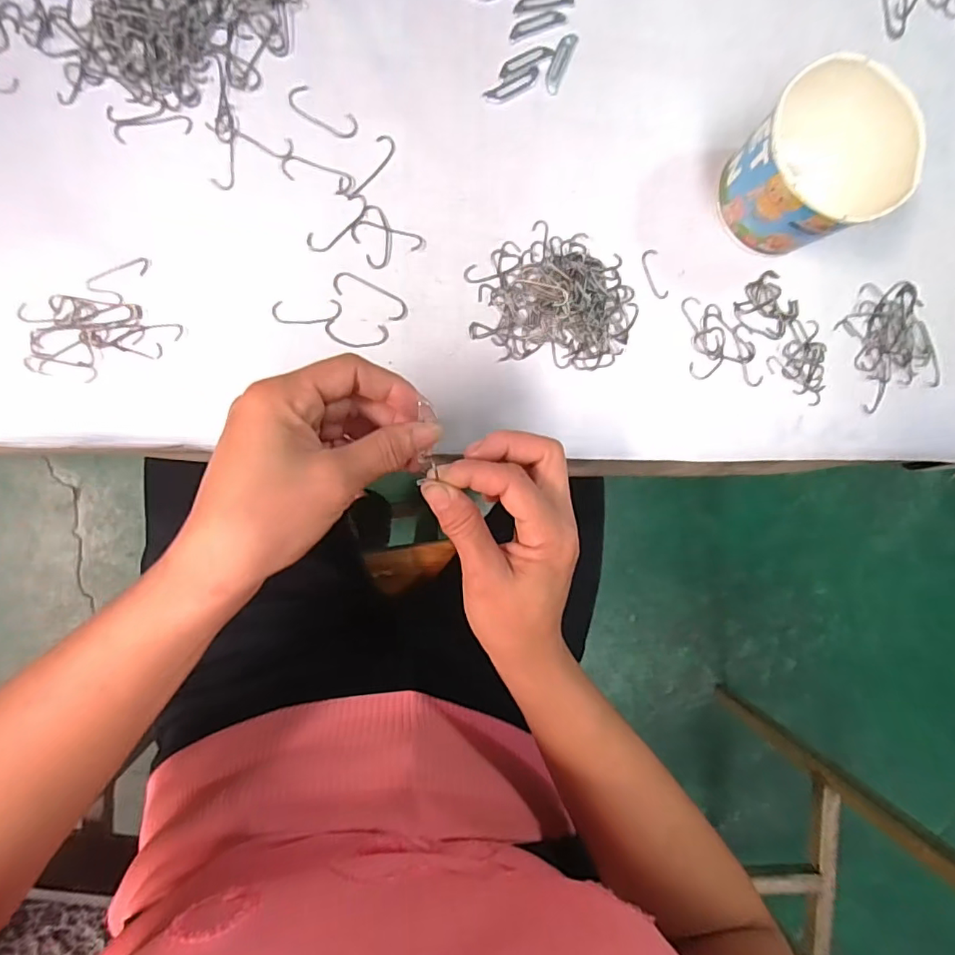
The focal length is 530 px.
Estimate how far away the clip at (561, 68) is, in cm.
35.2
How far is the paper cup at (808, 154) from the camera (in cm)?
33.8
